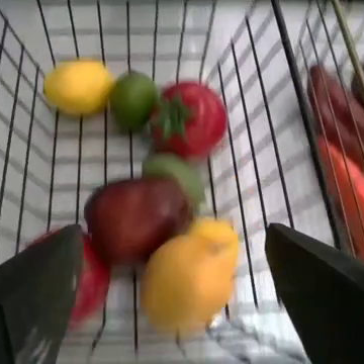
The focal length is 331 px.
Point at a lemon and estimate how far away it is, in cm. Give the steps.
Pixel: (78, 85)
Edge pixels: (43, 88), (111, 88)
Apparent size = 111 - 43 = 68 px
True size ~ 6.4 cm
Distance = focal length * true size / apparent size = 331 * 6.4 / 68 = 31.2 cm
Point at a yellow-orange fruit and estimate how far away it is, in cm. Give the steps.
Pixel: (188, 273)
Edge pixels: (167, 242), (219, 311)
Apparent size = sqrt((219 - 167)**2 + (311 - 242)**2) = 86 px
True size ~ 5.3 cm
Distance = focal length * true size / apparent size = 331 * 5.3 / 86 = 20.4 cm
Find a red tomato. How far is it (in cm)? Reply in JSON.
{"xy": [188, 117], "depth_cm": 27.1}
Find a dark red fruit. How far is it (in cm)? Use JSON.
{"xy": [136, 216], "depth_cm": 22.2}
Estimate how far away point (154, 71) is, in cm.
36.7
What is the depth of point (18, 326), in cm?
6.5
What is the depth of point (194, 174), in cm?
26.7
